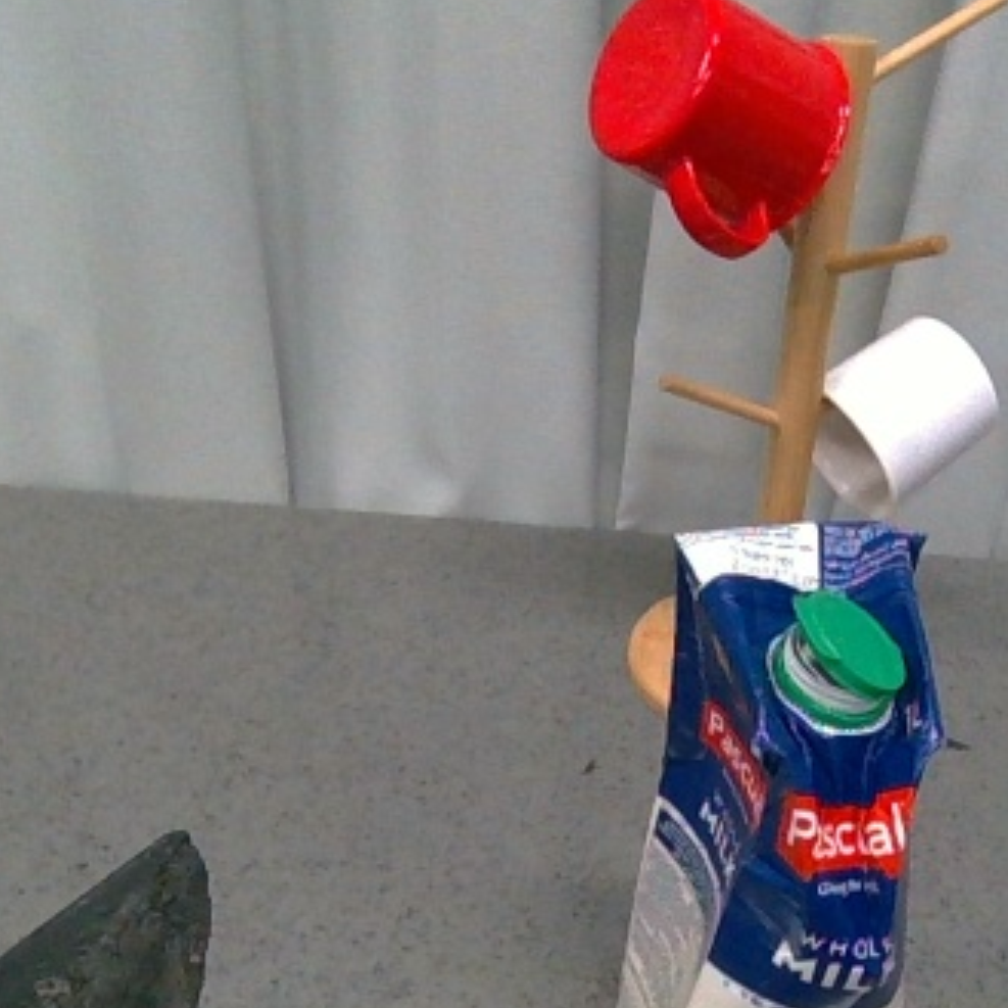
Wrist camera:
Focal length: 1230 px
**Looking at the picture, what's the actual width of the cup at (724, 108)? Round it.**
4 inches

